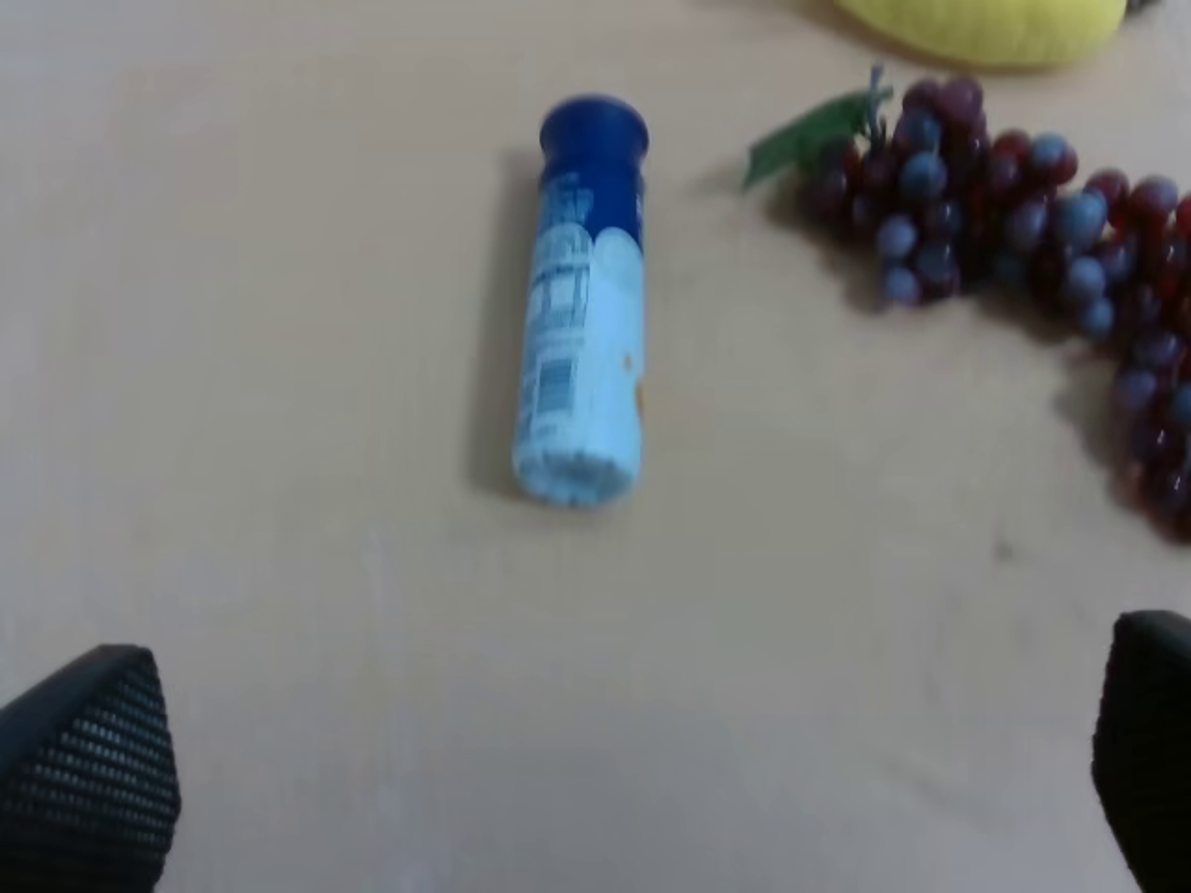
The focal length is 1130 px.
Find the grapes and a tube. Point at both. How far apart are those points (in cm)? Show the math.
Grapes: at (1033, 244), depth: about 45.9 cm
Tube: at (583, 373), depth: about 42.6 cm
Gap across the image: about 18.8 cm
Depth gap = 45.9 - 42.6 = 3.3 cm
Straight-line distance = sqrt(gap across the image^2 + depth gap^2) = sqrt(18.8^2 + 3.3^2) = 19.1 cm
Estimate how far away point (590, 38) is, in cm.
56.9
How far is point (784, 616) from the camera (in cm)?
43.4
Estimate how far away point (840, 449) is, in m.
0.467
